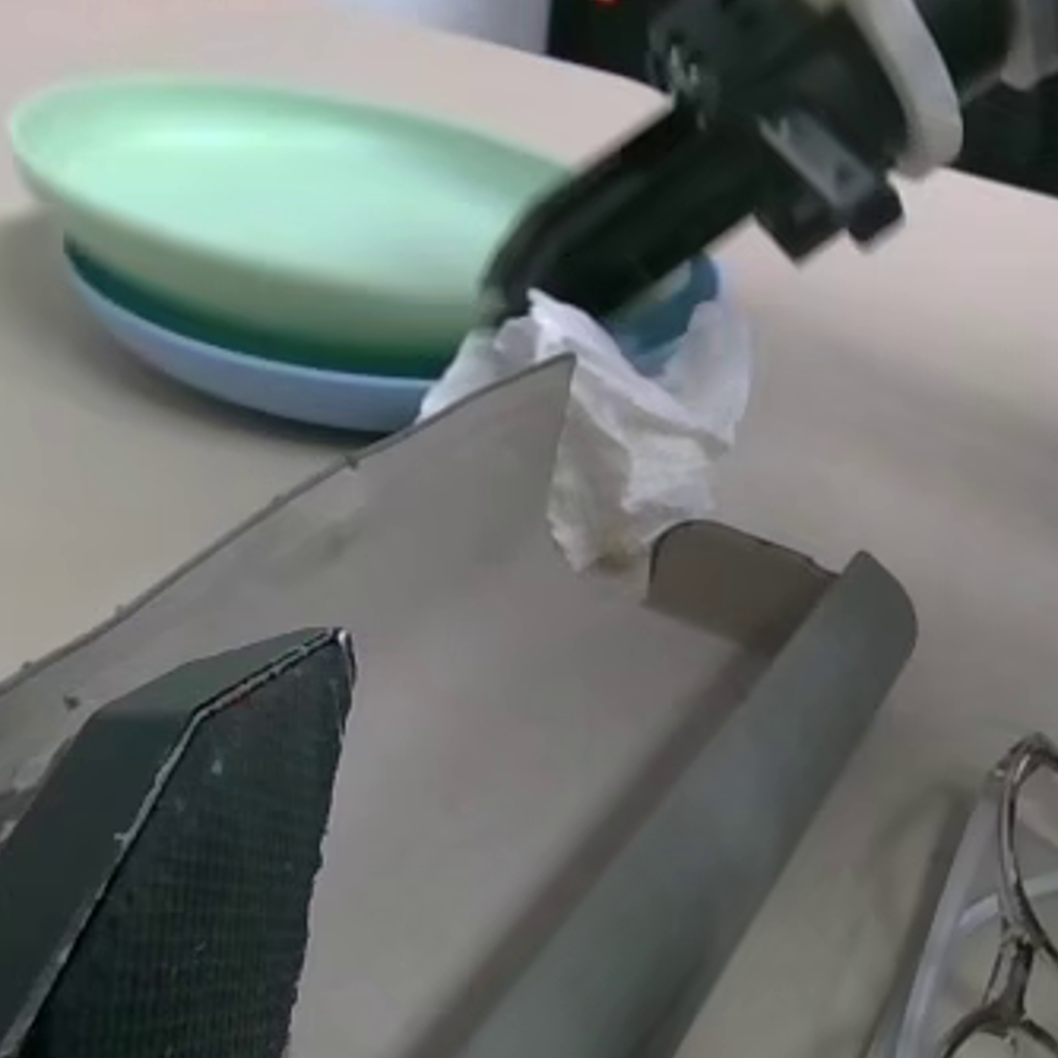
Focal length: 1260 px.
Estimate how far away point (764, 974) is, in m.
0.200
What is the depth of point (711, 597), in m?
0.272
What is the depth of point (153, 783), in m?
0.068
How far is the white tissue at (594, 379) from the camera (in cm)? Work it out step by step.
True size ≈ 5.7 cm
Edges: (529, 314), (710, 495)
Apparent size = sqrt((710 - 529)^2 + (495 - 314)^2) = 256 px
Distance from the camera = focal length * true size / apparent size = 1260 * 5.7 / 256 = 28.1 cm
